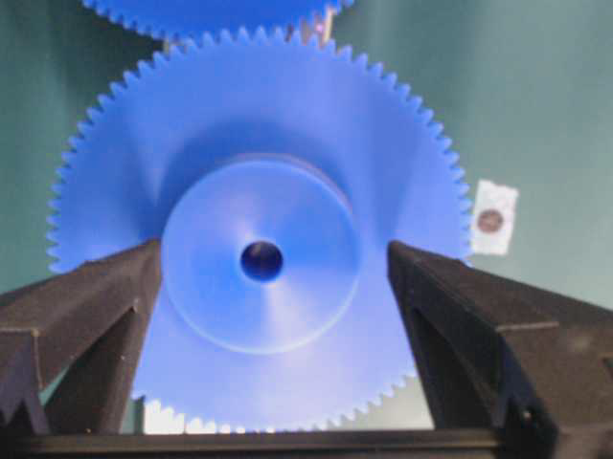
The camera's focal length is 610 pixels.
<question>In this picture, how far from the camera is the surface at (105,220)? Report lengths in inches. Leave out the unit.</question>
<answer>6.6</answer>
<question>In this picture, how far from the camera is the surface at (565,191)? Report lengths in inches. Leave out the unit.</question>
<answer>10.3</answer>
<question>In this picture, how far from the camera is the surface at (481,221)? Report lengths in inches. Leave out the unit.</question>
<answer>10.3</answer>
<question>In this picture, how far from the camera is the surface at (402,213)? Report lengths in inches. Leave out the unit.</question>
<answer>6.8</answer>
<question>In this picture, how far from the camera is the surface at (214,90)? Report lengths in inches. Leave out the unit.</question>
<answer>6.4</answer>
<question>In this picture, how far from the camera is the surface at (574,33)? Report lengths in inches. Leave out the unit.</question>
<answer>9.9</answer>
